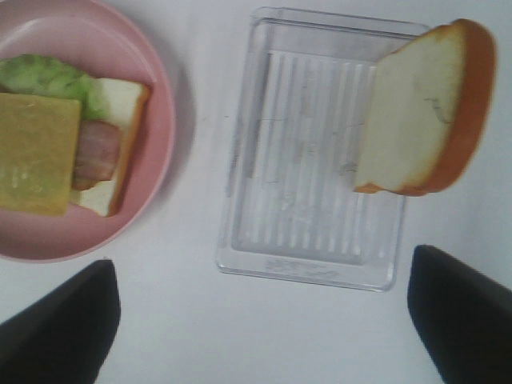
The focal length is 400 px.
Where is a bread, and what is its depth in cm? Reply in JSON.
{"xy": [433, 87], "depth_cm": 22.9}
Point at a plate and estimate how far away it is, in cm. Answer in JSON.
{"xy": [86, 34], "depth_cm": 32.9}
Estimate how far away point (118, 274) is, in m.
0.342
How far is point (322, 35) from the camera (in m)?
0.338
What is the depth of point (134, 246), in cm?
34.1
